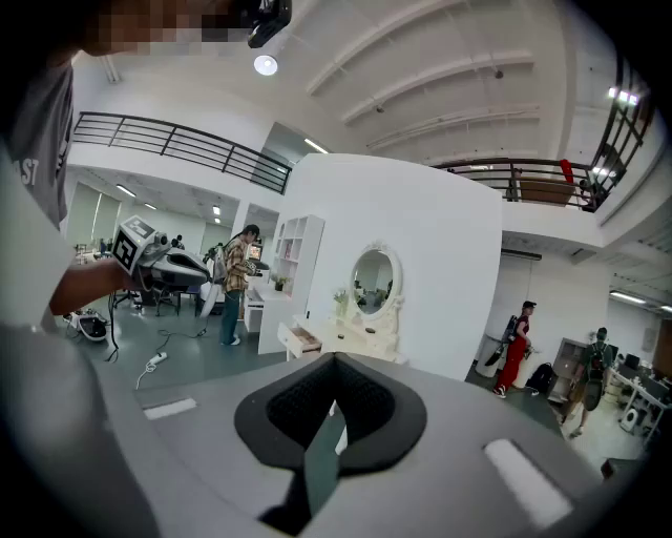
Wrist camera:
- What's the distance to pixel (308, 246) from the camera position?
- Pixel (308, 246) sits about 6.7 feet away.
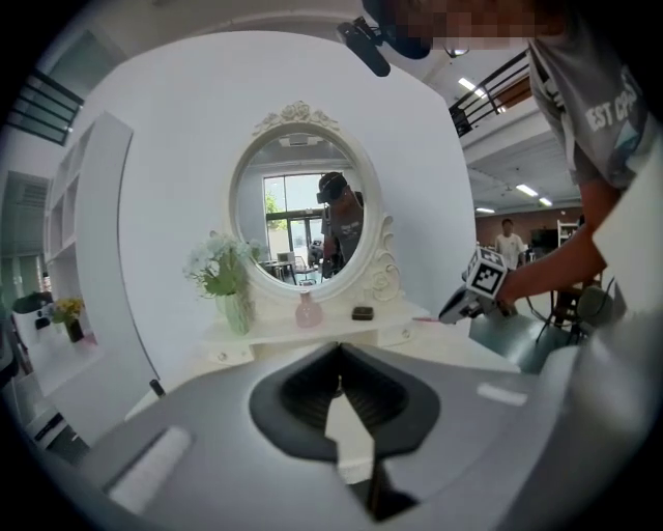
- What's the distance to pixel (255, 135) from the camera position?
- Pixel (255, 135) sits about 1.3 feet away.
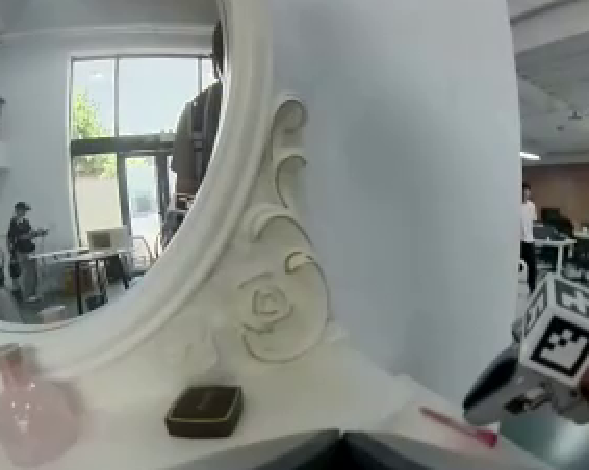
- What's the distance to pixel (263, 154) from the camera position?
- Pixel (263, 154) sits about 1.1 feet away.
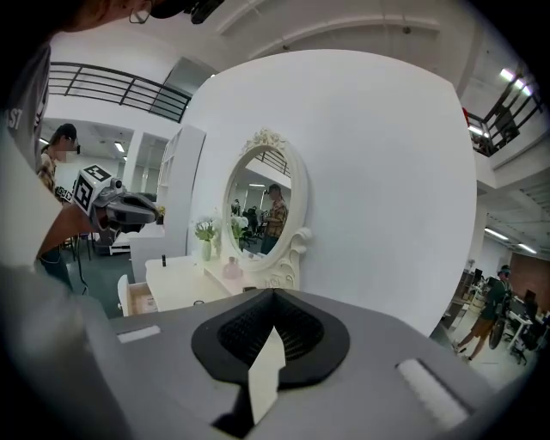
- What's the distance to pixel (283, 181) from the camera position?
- Pixel (283, 181) sits about 1.8 feet away.
